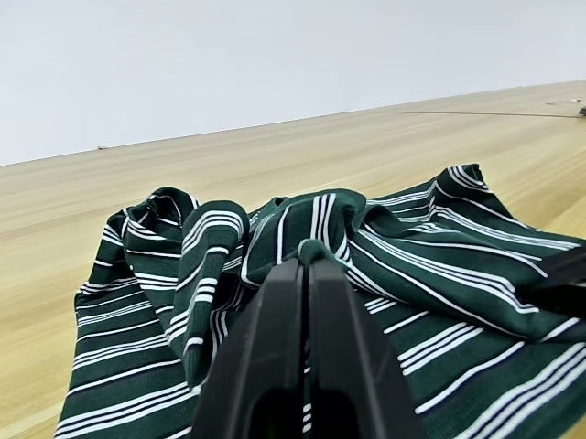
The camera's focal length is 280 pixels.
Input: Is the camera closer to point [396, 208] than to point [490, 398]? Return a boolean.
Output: false
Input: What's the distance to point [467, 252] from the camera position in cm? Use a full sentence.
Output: From where the picture was taken, point [467, 252] is about 16.7 cm away.
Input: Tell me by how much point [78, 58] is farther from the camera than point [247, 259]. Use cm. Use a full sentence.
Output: Subtracting the depth of point [247, 259] from that of point [78, 58] gives 41.6 cm.
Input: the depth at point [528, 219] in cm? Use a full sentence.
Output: The image puts point [528, 219] at a depth of 25.9 cm.
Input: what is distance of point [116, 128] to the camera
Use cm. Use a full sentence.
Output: The depth of point [116, 128] is 63.5 cm.
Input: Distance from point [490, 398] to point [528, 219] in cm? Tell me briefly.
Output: Straight-line distance, point [528, 219] to point [490, 398]: 21.4 cm.
